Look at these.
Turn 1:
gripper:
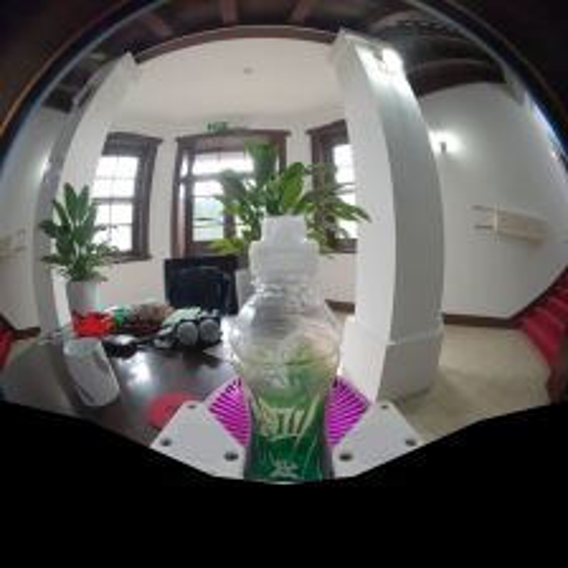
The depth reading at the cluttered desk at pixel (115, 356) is 1.2 ft.
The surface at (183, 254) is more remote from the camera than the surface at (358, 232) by 6.6 ft.
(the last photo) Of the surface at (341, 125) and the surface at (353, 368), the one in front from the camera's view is the surface at (353, 368).
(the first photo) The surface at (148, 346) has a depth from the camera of 1.5 ft.
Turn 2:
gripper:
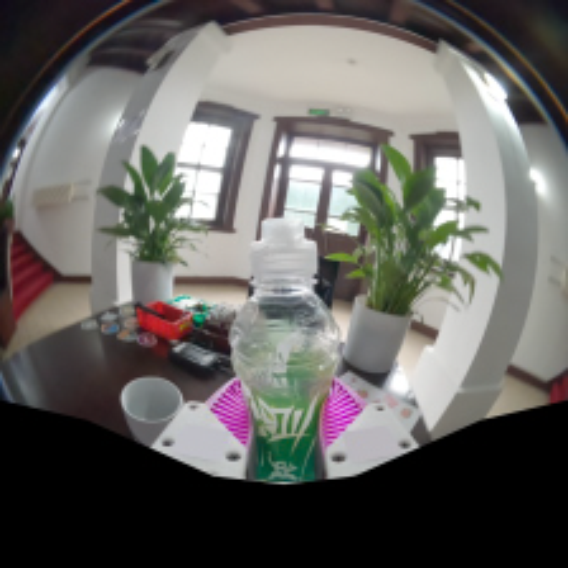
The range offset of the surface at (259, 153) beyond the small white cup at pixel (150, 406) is 9.4 ft.
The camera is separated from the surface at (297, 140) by 10.6 ft.
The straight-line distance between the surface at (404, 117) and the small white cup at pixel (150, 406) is 13.6 ft.
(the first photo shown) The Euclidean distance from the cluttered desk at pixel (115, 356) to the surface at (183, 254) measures 10.9 ft.
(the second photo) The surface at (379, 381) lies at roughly 1.5 ft from the camera.
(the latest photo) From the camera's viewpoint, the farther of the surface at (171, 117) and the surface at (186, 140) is the surface at (186, 140).
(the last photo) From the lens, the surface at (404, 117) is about 7.8 ft away.
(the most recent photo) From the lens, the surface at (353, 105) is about 8.3 ft away.
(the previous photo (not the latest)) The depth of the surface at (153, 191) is 9.5 ft.
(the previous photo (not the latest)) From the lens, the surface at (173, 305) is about 3.3 ft away.
